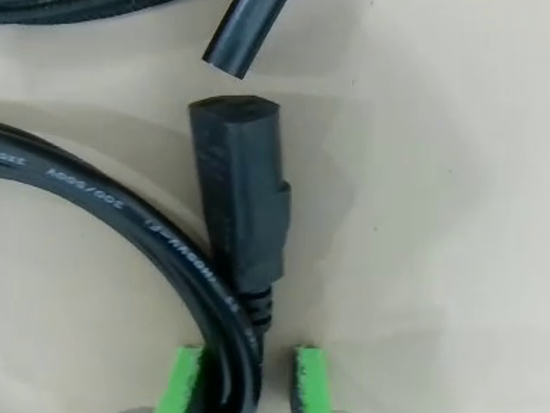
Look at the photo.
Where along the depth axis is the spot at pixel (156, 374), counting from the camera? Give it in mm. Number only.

149

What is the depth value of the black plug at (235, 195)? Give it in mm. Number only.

112

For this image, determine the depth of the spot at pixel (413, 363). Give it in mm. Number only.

154

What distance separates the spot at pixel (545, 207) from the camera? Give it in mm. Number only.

139

